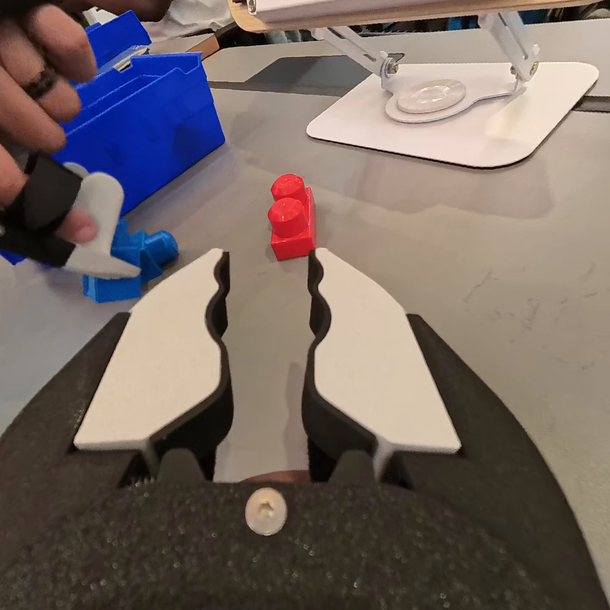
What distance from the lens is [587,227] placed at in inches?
8.52

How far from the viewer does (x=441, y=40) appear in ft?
1.424

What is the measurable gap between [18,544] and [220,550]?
0.030 m

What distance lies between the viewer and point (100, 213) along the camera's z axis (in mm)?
184

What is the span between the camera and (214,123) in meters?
0.393

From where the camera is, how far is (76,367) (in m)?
0.073

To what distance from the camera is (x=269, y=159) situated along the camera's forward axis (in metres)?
0.365

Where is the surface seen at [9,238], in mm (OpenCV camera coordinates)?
(-143, -33, 146)

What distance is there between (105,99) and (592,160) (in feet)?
1.869

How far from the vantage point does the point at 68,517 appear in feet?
0.168

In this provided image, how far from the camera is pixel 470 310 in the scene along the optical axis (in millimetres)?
202

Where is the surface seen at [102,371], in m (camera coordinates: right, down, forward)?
(-0.046, 0.014, 0.072)

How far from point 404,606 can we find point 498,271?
0.668 ft

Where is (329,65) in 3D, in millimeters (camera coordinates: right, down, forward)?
(34, -367, 490)

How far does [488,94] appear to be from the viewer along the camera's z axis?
311 millimetres

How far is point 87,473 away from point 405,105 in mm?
384

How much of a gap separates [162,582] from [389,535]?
31 mm
